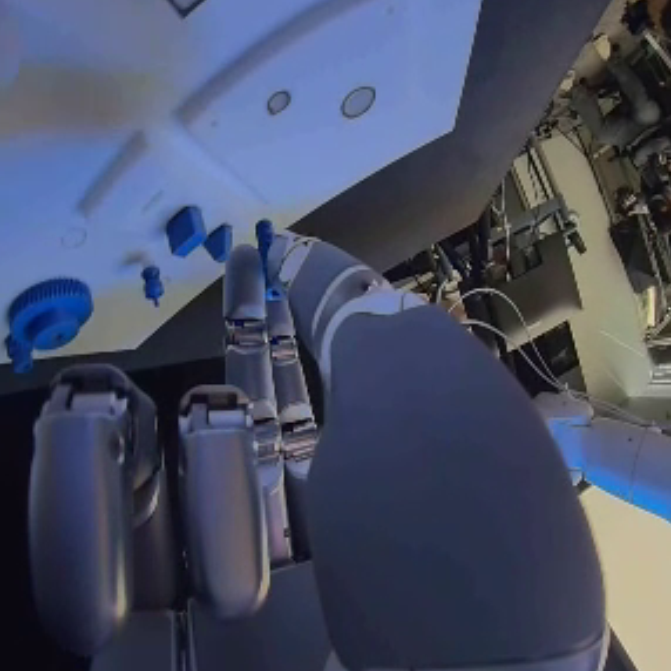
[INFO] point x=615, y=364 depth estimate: 249.8 centimetres
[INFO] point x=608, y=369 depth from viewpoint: 252.5 centimetres
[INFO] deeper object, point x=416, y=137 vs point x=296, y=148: point x=416, y=137
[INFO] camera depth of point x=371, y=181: 29.1 centimetres
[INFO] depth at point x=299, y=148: 18.5 centimetres
